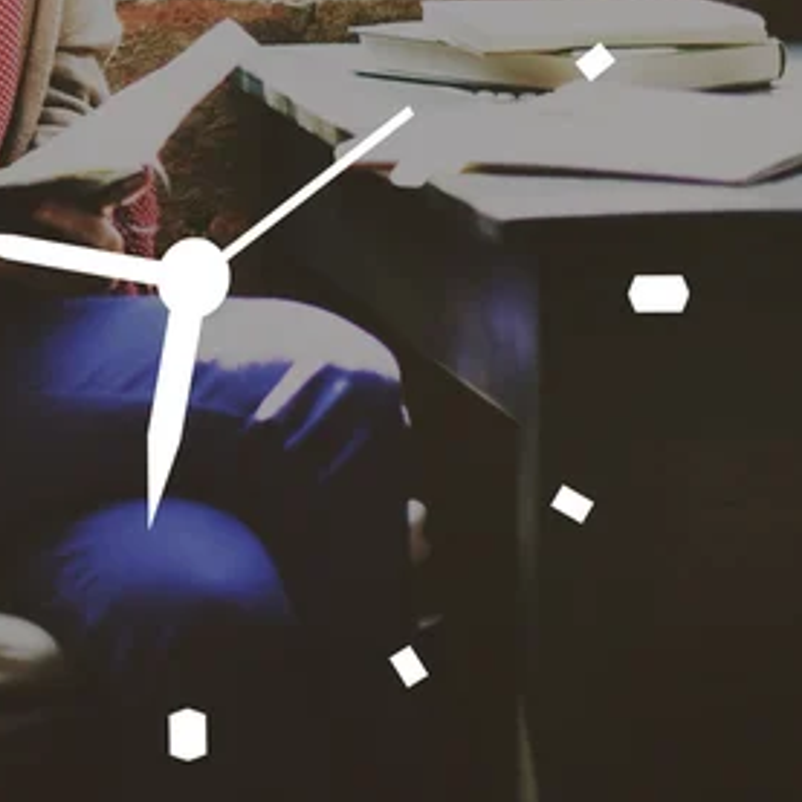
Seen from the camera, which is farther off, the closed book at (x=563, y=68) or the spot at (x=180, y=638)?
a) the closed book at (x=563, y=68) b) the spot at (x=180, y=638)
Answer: a)
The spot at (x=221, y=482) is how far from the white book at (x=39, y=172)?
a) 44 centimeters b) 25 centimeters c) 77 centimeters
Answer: b)
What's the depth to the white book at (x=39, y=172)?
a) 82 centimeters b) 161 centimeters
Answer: b)
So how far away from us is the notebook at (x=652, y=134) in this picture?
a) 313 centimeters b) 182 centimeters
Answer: b)
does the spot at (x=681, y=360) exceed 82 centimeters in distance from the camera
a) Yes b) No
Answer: a)
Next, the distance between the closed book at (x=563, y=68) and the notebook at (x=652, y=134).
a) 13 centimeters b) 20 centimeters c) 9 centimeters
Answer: b)
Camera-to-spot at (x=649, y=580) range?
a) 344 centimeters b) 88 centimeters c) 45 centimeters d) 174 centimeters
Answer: d)
